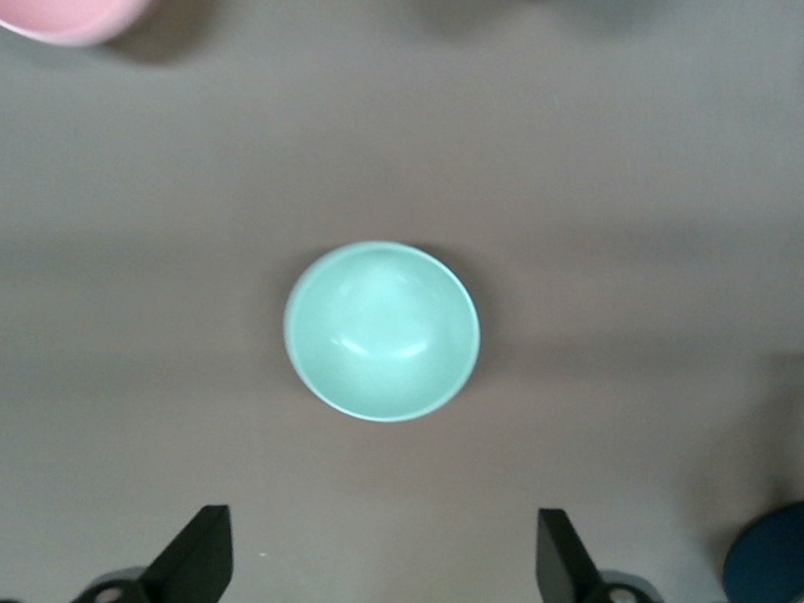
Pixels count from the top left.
> You're looking through the wrist camera. How would you move to aim straight at the green bowl at <380, 321>?
1) 2.2 centimetres left; 3.3 centimetres up
2) 2.2 centimetres right; 3.3 centimetres up
3) 2.2 centimetres right; 3.3 centimetres down
4) 2.2 centimetres left; 3.3 centimetres down
1
> You're looking through the wrist camera. How would you move to aim straight at the pink bowl at <69, 20>?
1) 21.0 centimetres right; 23.1 centimetres up
2) 21.0 centimetres left; 23.1 centimetres up
3) 21.0 centimetres left; 23.1 centimetres down
4) 21.0 centimetres right; 23.1 centimetres down
2
> What's the remaining forward stroke to the pink bowl at <69, 20>?
1) 19.9 centimetres
2) 10.5 centimetres
1
> Please estimate how far the green bowl at <380, 321> lies ahead of the gripper tips along its pointing axis.
1) 15.7 centimetres
2) 80.8 centimetres
3) 27.1 centimetres
4) 46.8 centimetres
3
